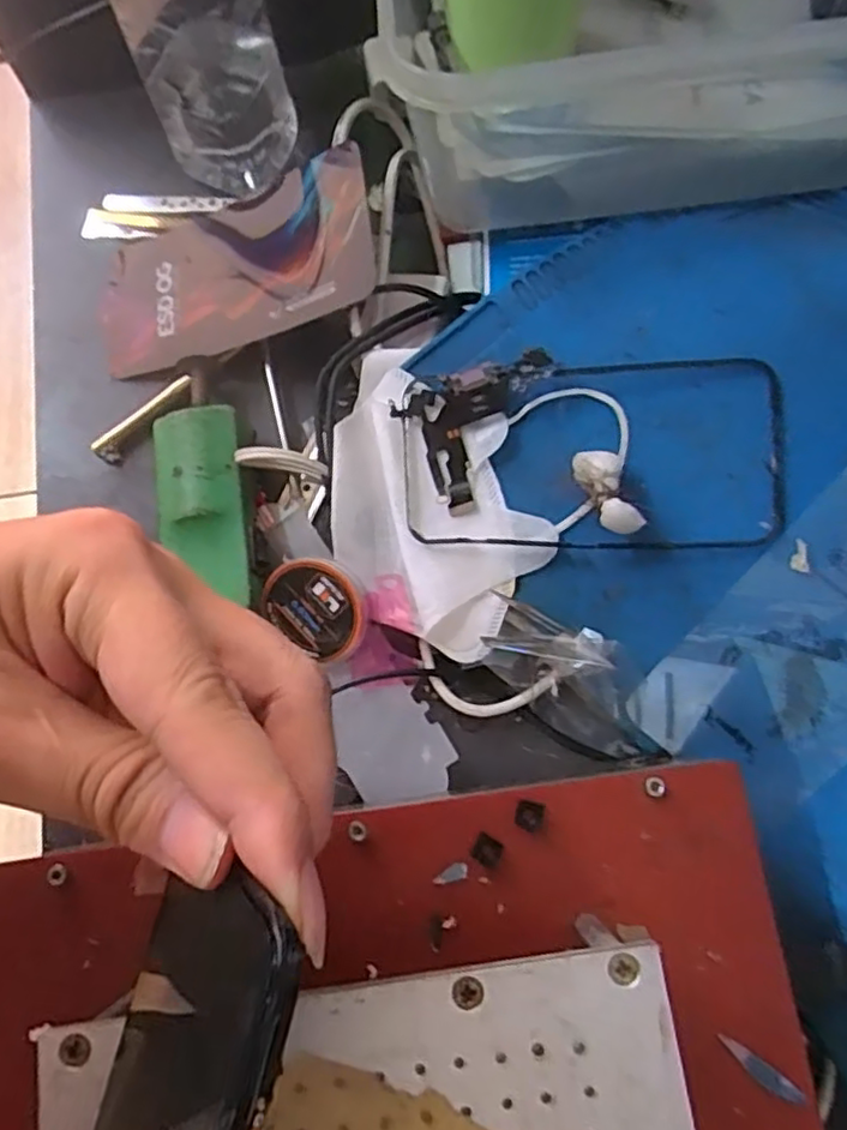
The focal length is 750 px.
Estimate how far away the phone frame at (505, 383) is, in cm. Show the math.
Edge pixels: (402, 447), (784, 454)
Actual size ≈ 15.6 cm
Apparent size = √((784 - 402)² + (454 - 447)²) = 382 px
Depth = focal length × actual size / apparent size = 750 × 15.6 / 382 = 30.6 cm
